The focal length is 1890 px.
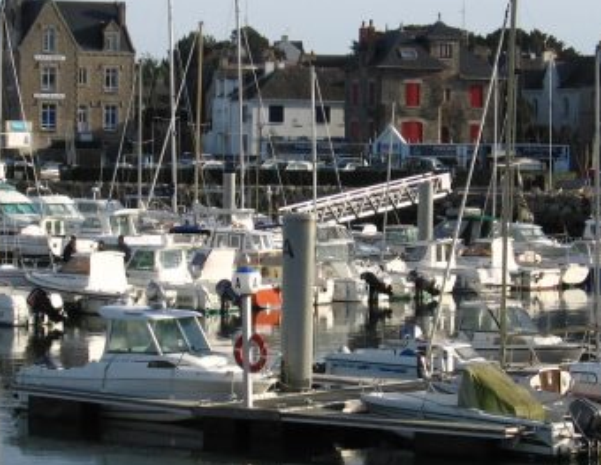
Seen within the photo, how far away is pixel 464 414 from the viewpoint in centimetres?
3286

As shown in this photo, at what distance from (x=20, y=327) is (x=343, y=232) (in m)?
17.9

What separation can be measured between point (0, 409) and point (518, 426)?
12359 millimetres

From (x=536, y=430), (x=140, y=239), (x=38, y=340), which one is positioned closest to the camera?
(x=536, y=430)

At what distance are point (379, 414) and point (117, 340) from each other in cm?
586

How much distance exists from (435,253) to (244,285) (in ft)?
123

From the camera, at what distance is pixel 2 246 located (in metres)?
70.2

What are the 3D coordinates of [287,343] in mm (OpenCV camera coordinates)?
(-260, 2186, 37000)

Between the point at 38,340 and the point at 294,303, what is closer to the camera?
the point at 294,303

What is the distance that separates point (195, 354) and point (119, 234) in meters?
35.9

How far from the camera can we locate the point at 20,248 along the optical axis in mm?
70121

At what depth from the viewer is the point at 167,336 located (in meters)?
36.6

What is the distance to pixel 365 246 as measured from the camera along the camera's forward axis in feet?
240

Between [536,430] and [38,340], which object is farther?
[38,340]

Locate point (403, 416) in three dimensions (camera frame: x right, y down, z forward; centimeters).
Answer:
(185, 328, 3367)

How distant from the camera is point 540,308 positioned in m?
66.5

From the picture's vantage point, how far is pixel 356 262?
68140 mm

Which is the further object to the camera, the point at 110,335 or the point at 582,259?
the point at 582,259

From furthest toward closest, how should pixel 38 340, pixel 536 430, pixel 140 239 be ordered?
pixel 140 239 > pixel 38 340 > pixel 536 430

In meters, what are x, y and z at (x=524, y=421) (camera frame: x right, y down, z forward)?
(3.82, 3.24, 32.28)

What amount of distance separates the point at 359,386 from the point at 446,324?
17.7 meters

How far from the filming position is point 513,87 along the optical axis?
39998 millimetres

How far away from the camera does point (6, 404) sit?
132ft
